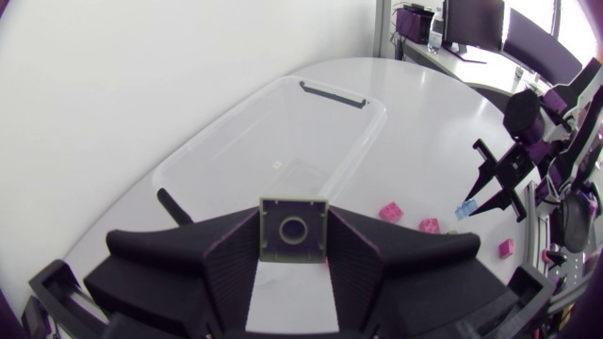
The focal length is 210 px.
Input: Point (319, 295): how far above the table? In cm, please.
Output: It's 0.0 cm up.
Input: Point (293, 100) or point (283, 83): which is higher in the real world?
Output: It's point (283, 83).
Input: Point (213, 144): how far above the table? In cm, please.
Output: Its height is 15.2 cm.
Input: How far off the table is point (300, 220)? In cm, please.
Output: It's 24.8 cm up.
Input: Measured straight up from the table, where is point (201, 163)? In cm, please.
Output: It's 14.2 cm up.
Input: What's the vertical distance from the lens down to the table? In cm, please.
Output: The camera is at 33.6 cm.
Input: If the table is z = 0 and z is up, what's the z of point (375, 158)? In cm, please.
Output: Its height is 0.0 cm.
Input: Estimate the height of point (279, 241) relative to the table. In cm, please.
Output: It's 24.2 cm up.
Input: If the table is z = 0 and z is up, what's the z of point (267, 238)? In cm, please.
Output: It's 24.3 cm up.
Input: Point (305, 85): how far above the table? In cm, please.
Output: Its height is 16.5 cm.
